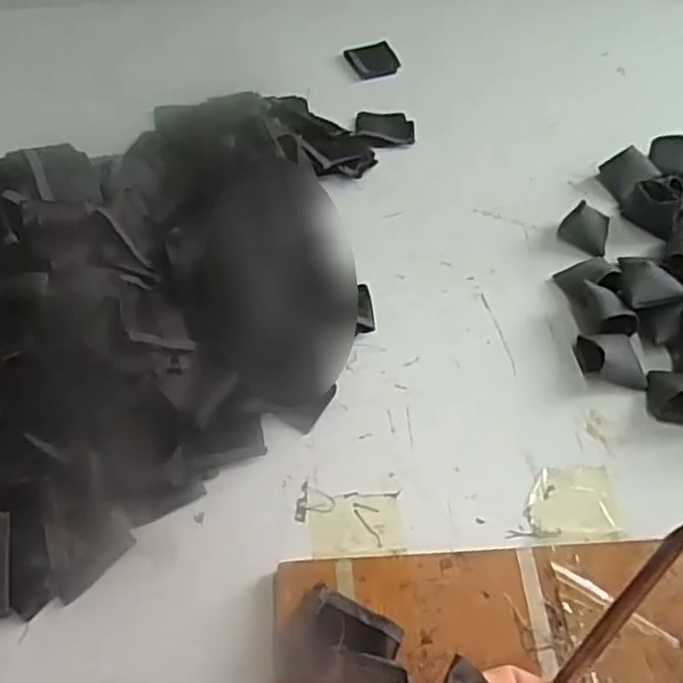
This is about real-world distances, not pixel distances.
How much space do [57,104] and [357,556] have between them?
0.58m

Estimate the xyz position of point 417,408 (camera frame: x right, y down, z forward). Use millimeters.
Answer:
(51, 45, 462)

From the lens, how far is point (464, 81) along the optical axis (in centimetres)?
68.3

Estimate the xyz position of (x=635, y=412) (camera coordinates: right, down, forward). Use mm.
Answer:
(194, 47, 455)

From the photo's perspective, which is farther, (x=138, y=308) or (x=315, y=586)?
(x=138, y=308)

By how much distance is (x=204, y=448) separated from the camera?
0.43 m

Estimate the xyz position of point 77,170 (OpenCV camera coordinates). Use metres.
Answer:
(-0.187, -0.121, 0.488)

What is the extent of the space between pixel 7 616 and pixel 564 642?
30.3 cm

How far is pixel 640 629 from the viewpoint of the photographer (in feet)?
1.19

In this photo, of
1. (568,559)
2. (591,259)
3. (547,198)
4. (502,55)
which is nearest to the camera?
(568,559)

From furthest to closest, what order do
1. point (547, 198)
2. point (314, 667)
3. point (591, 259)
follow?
point (547, 198) > point (591, 259) > point (314, 667)

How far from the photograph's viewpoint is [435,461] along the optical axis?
43.8 centimetres

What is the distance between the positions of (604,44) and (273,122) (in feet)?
1.25

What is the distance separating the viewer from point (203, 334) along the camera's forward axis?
463mm

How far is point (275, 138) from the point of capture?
0.56 metres

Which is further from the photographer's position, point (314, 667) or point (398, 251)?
point (398, 251)

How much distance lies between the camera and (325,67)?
2.330 ft

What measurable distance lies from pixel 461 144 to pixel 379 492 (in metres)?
0.35

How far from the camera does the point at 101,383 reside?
404 mm

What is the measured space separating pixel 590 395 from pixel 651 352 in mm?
64

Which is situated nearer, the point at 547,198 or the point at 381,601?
the point at 381,601

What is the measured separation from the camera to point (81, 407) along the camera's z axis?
394 mm

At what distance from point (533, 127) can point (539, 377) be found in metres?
0.28
